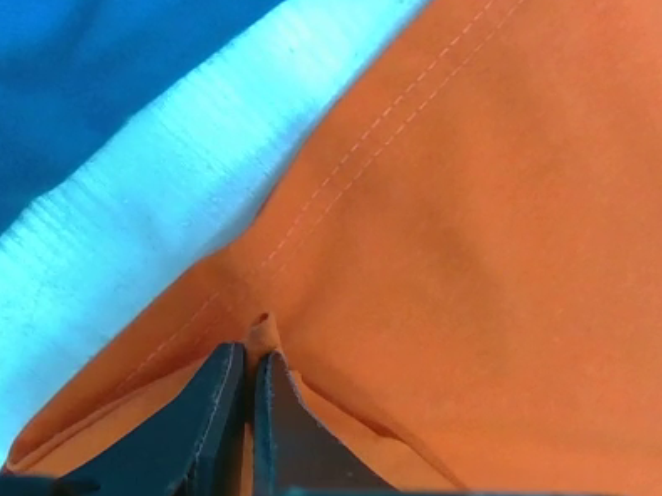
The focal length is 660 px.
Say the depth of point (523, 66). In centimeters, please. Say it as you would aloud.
eighteen centimetres

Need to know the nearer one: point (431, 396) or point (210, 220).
point (210, 220)

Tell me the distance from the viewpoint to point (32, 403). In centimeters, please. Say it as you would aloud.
seventeen centimetres

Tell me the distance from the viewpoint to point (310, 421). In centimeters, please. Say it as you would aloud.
ten centimetres

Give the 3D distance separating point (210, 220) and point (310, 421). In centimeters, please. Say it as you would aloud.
eight centimetres

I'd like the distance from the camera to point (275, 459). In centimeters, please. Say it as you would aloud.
eight centimetres

